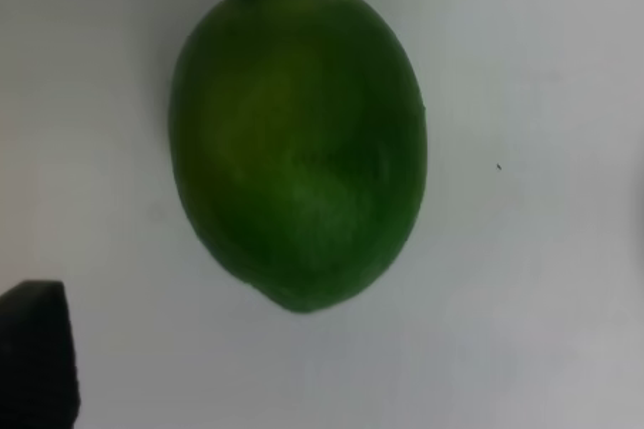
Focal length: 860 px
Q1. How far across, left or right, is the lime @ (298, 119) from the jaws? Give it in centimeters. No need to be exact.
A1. Left: 2 cm.

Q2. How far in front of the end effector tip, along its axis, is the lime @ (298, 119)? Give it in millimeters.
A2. Approximately 64 mm.

